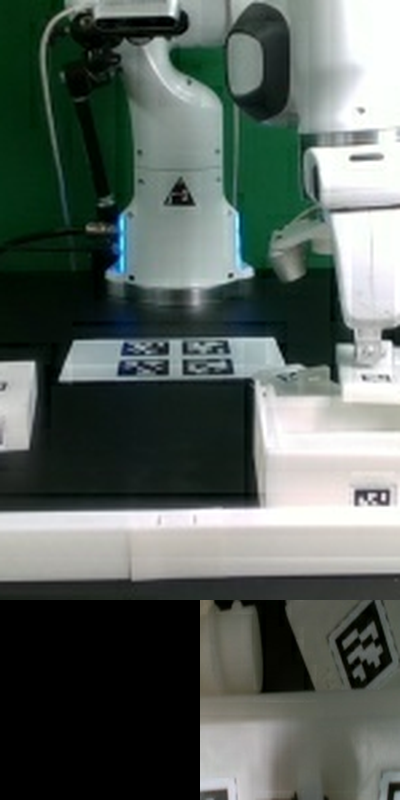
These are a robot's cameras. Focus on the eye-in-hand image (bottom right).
From the lens, the rounded knob near <229, 643> is about 9cm away.
From the viewpoint of this photo, the spot at <306, 769> is 7cm away.
The tilted white tagged panel near <364, 648> appears at a camera distance of 12cm.
The spot at <367, 677> sits 12cm from the camera.
Measured from the camera, the spot at <218, 750> is 7cm away.
The nearer to the camera, of the spot at <345, 739> and the spot at <366, 651>, is the spot at <345, 739>.
The spot at <210, 605> has a depth from the camera of 12cm.
The spot at <385, 769> is at a depth of 7cm.
